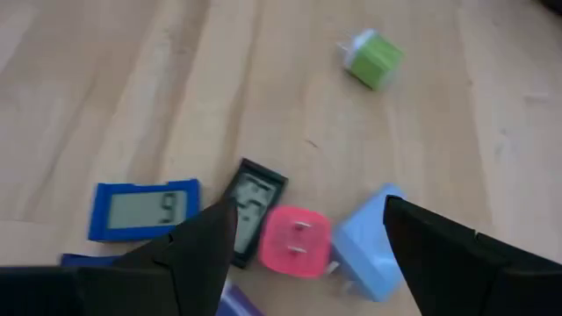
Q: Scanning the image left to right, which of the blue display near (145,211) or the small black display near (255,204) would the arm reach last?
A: the small black display
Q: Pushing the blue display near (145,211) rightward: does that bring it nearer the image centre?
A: yes
